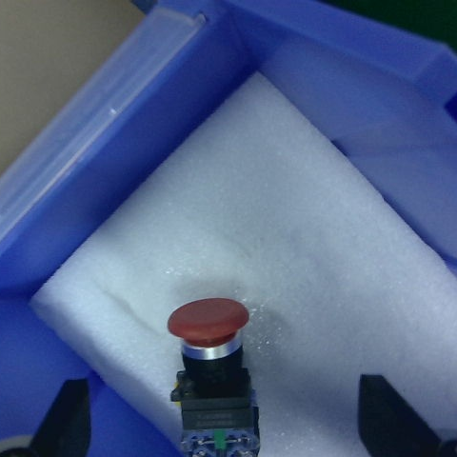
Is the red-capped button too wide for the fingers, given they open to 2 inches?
nope
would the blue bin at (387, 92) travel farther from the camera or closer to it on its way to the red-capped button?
farther
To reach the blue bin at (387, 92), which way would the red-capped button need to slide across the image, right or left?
right
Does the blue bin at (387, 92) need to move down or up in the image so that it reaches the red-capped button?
down
